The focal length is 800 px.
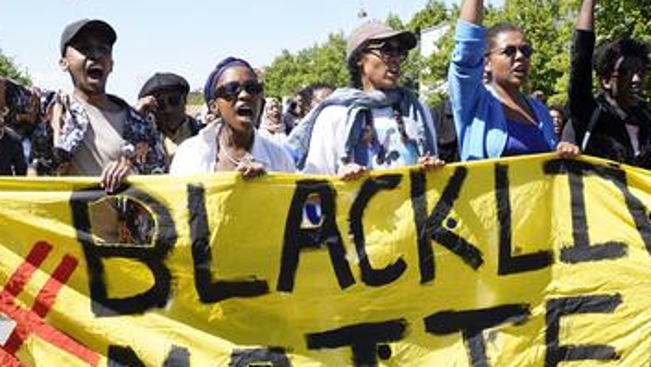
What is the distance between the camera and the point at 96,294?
325cm

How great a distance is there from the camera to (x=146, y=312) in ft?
10.7

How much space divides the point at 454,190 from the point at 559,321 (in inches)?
31.4

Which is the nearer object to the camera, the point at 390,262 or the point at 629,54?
the point at 390,262

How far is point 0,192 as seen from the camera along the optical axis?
3244 mm

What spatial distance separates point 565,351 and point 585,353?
0.33ft

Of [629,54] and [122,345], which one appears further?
[629,54]

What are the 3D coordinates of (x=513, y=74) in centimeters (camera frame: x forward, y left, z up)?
(384, -90, 52)

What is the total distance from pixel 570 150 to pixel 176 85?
2926 mm

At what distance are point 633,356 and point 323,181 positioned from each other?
5.52 ft

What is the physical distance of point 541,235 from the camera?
144 inches

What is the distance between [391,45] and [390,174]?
0.59 m

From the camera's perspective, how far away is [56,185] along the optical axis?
10.6 feet

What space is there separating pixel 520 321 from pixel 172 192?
1.66 metres

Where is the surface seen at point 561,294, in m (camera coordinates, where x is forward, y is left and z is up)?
(3.66, -1.10, -0.51)

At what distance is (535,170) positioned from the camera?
12.0ft

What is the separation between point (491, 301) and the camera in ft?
11.7

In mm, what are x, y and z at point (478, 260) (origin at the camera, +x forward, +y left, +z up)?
(3580, -690, -349)

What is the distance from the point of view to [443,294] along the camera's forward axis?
3530 mm

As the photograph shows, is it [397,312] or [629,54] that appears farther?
[629,54]

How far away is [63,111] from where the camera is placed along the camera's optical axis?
11.5 feet
